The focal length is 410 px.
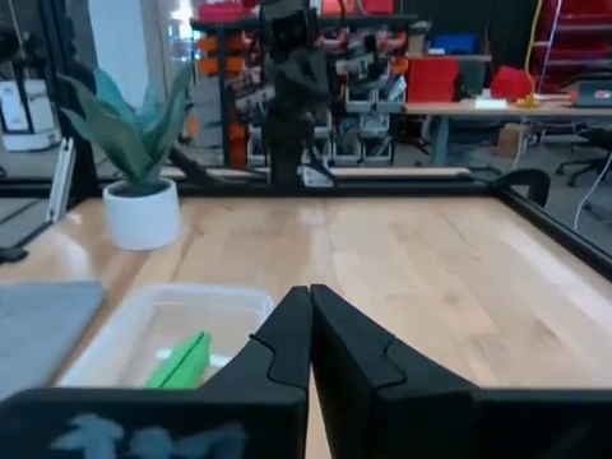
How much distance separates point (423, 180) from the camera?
0.769m

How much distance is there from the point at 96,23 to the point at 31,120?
4.382ft

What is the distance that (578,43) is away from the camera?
3435 mm

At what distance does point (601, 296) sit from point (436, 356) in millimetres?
215

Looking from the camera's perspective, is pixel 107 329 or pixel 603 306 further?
pixel 603 306

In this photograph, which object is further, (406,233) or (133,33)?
(133,33)

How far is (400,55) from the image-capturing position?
2.124 m

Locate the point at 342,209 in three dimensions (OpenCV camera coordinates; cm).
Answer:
(5.6, -3.2, 67.4)

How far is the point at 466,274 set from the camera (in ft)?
1.616

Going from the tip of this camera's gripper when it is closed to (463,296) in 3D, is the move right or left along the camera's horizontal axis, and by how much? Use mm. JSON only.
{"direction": "right", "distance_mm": 164}

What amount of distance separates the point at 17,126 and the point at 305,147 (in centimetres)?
415.2

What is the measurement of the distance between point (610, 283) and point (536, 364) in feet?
0.624

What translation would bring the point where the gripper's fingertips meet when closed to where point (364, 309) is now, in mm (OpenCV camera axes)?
(57, 62, 314)

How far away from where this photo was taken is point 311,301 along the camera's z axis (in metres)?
0.093

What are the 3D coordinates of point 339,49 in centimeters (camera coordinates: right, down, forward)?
(3.8, -21.2, 48.9)

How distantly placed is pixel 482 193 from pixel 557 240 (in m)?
0.183

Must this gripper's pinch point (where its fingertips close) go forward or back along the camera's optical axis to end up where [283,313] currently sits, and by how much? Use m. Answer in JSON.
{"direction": "back", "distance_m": 0.024}

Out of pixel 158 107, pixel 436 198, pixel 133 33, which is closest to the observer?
pixel 158 107

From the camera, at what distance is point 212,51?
2.477 metres

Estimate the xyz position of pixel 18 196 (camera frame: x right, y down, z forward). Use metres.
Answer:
(-0.532, -0.060, 0.712)

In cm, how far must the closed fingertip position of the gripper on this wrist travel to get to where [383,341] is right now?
3.8

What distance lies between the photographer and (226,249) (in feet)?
1.764

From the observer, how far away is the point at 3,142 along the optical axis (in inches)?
146.32

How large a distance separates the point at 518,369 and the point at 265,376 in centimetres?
35.7

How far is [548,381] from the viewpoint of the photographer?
1.121 ft

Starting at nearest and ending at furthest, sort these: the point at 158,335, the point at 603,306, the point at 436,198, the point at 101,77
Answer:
the point at 158,335, the point at 603,306, the point at 101,77, the point at 436,198

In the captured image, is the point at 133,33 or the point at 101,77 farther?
the point at 133,33
